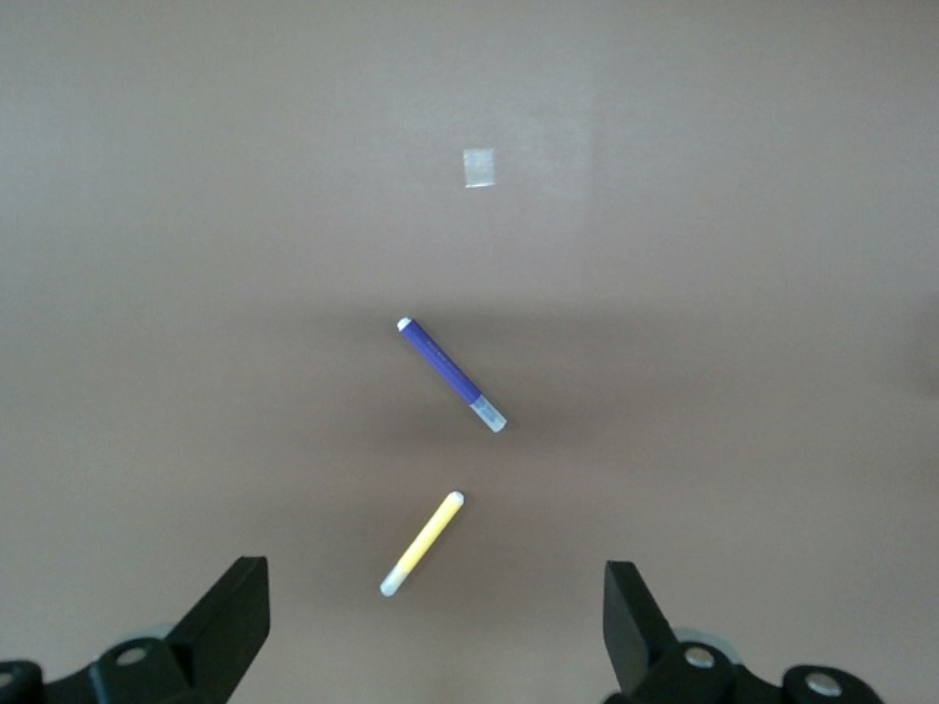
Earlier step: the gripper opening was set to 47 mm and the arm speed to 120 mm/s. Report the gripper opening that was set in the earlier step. The gripper opening was set to 47 mm.
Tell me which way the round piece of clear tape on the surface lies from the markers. The piece of clear tape is roughly square, not round, and it lies above the markers in the view.
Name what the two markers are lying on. A plain greyish-beige surface.
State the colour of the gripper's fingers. The gripper's fingers are black.
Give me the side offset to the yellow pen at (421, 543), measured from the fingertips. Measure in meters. Should be 0.04 metres to the left.
